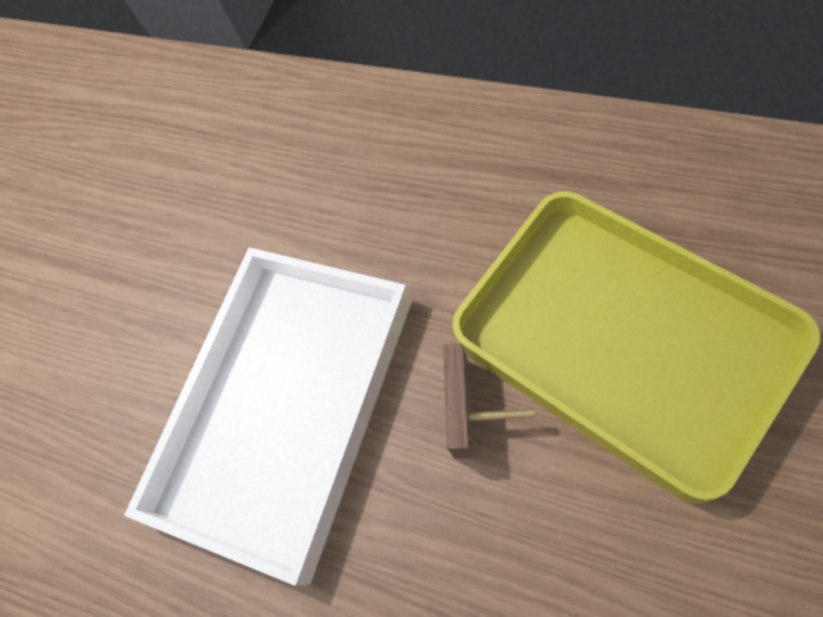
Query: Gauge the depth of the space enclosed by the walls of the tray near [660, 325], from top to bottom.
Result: approximately 33 mm
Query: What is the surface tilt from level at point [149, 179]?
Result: approximately 0°
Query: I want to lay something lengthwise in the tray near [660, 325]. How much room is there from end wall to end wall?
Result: approximately 309 mm
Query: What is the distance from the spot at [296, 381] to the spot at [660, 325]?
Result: approximately 421 mm
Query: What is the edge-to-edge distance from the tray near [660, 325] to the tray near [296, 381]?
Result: approximately 66 mm
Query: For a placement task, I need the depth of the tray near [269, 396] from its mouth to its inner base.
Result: approximately 36 mm
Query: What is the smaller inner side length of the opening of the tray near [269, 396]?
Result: approximately 194 mm
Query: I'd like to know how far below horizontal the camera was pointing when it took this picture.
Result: approximately 65°
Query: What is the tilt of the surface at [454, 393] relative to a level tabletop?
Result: approximately 0°
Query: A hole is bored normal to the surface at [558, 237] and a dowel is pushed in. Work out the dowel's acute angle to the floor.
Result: approximately 90°
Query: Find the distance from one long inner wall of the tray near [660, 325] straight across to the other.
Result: approximately 214 mm
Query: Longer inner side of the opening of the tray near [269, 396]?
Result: approximately 319 mm
